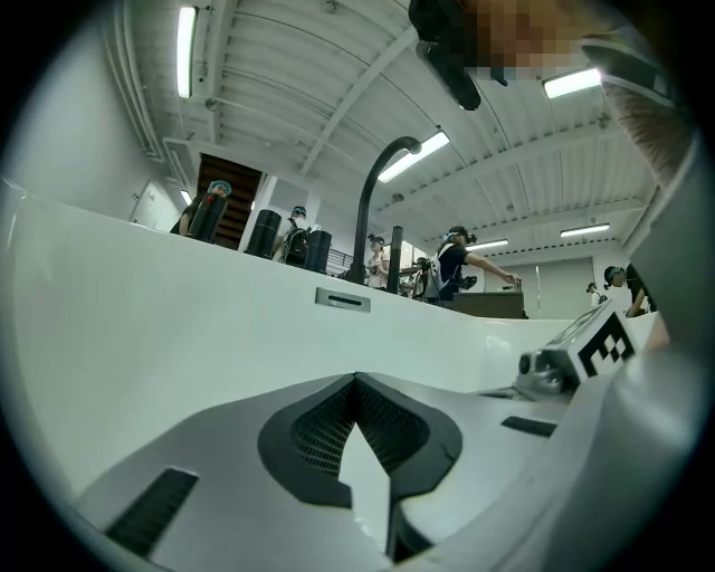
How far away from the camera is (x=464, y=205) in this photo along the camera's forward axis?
2863 mm

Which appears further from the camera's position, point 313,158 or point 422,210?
point 422,210

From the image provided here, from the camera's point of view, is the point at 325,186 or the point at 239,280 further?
the point at 325,186

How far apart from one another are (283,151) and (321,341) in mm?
3267

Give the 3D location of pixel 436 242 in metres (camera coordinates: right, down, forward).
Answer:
(2.199, -1.220, 4.435)

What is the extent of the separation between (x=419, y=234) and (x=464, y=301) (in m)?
3.751

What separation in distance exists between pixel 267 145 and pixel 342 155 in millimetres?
1264

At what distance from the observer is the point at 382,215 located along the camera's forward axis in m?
3.644

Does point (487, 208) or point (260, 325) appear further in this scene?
point (487, 208)

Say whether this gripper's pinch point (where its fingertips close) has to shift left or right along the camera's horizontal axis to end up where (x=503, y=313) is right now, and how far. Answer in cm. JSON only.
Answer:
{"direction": "right", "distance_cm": 87.8}

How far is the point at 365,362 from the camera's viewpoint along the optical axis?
29.0cm

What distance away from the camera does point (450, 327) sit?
18.42 inches

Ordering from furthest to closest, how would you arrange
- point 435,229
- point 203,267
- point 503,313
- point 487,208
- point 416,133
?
1. point 435,229
2. point 487,208
3. point 416,133
4. point 503,313
5. point 203,267

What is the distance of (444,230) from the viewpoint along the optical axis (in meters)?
3.952

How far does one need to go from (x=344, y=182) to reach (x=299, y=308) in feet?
10.981

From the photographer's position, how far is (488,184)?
7.174ft

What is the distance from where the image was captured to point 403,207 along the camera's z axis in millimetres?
3116

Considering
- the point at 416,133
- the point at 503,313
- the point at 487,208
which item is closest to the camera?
the point at 503,313

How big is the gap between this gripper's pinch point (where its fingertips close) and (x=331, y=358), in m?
0.166

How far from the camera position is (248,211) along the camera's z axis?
303.9 centimetres

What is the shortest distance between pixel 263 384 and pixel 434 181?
10.922 ft

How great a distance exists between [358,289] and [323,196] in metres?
3.230

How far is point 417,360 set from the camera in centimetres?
36.7

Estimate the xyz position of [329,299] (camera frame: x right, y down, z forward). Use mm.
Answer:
(-47, 22, 265)

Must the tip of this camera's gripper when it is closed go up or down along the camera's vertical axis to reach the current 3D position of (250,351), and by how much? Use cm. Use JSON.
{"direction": "down", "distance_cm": 3.3}

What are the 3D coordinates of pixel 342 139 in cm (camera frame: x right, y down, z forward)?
(-23.0, -212.6, 197.2)

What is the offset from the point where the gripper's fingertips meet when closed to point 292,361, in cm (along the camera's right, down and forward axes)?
(-10.3, 5.5, 11.1)
